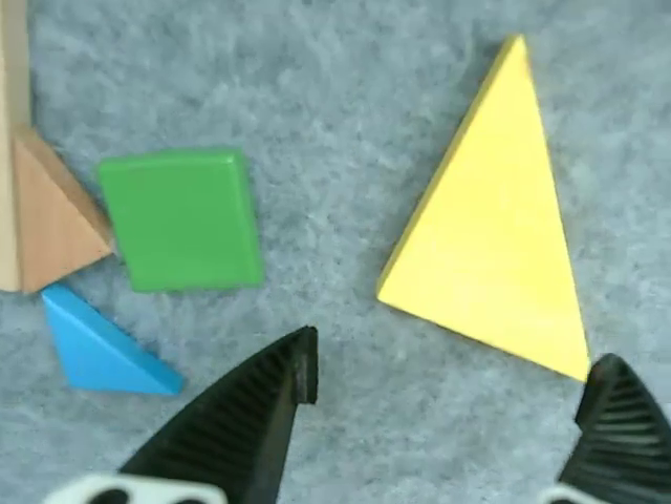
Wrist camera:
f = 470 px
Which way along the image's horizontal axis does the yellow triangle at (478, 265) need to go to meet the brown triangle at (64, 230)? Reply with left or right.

left

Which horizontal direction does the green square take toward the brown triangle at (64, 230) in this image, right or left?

left

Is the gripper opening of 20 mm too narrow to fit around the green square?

Yep.

